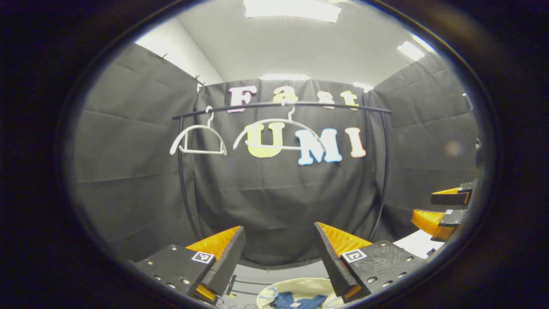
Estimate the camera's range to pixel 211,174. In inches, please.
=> Roughly 41.6 inches.
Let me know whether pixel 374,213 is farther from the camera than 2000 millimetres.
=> No.
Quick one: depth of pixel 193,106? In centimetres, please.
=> Roughly 112.7 centimetres.
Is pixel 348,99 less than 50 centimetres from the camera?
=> No.
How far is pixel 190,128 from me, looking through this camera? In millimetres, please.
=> Roughly 345 millimetres.
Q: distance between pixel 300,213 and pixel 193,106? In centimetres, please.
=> Roughly 149.1 centimetres.
